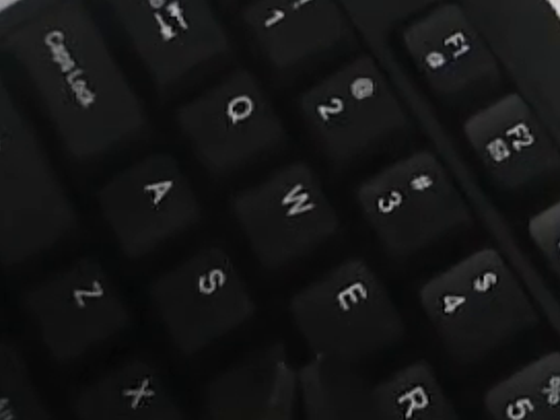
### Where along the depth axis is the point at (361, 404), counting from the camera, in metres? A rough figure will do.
0.10 metres

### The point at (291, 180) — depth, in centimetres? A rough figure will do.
17 centimetres

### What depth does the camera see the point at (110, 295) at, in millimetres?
171 millimetres

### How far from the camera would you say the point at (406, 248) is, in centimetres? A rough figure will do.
17 centimetres

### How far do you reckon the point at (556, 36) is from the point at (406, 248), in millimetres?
46 millimetres

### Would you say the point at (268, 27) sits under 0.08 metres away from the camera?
nope

